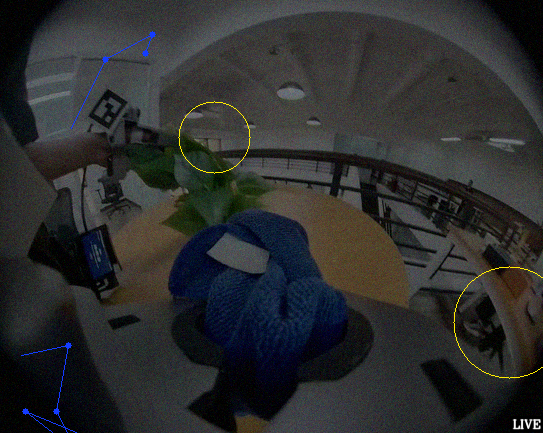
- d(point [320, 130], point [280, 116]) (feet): 6
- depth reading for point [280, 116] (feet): 17
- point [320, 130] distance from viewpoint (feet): 17
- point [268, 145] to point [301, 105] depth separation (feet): 5
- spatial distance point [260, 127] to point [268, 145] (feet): 3
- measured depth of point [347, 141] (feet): 17
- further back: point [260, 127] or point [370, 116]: point [260, 127]
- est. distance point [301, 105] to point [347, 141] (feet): 9
